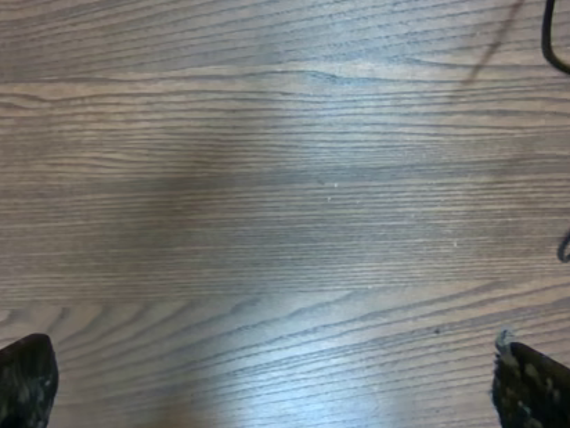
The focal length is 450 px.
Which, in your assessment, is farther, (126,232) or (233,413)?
(233,413)

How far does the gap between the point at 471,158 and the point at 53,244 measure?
305 mm

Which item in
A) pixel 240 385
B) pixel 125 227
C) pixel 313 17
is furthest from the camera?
pixel 240 385

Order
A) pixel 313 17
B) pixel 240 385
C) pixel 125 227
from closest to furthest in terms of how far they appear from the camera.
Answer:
pixel 313 17, pixel 125 227, pixel 240 385

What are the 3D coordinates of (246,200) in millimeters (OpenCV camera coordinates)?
(-27, -10, 319)

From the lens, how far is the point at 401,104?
0.307m

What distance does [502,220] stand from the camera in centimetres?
32.6

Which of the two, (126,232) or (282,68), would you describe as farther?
(126,232)

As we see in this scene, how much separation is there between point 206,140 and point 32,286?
6.64 inches

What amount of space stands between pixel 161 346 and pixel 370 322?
15.8 centimetres

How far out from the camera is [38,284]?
328mm

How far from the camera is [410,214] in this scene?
323 millimetres

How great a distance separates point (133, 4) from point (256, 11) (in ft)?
0.267

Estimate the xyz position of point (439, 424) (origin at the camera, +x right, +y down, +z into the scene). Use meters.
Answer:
(0.122, 0.166, 0.359)

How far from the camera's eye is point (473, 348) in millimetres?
346

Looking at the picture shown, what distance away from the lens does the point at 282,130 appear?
0.309 metres

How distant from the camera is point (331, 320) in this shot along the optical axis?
33.9 centimetres

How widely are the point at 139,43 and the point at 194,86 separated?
46 millimetres

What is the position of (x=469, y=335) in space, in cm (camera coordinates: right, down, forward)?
(14.0, 9.2, 34.4)

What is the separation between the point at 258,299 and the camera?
334 mm

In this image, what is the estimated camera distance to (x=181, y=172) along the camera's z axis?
31.4 cm

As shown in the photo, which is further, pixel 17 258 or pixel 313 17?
pixel 17 258
